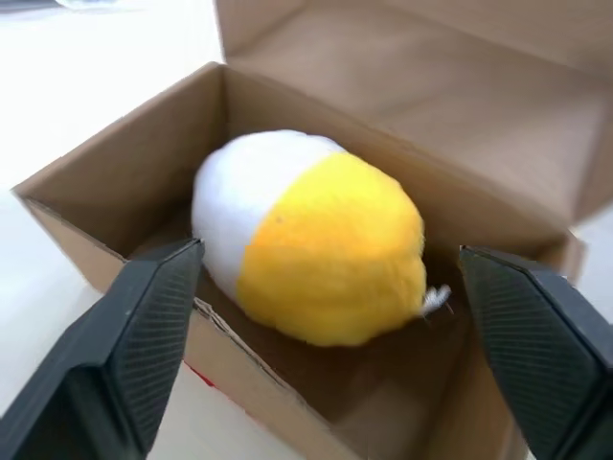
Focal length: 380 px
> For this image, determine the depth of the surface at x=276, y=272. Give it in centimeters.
roughly 11.8 centimeters
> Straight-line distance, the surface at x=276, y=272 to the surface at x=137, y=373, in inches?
roughly 2.3 inches
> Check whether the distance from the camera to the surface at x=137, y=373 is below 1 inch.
no
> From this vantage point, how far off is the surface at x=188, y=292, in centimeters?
roughly 8.8 centimeters
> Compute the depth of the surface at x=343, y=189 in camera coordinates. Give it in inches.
roughly 4.9 inches
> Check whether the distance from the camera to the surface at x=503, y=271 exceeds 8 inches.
no
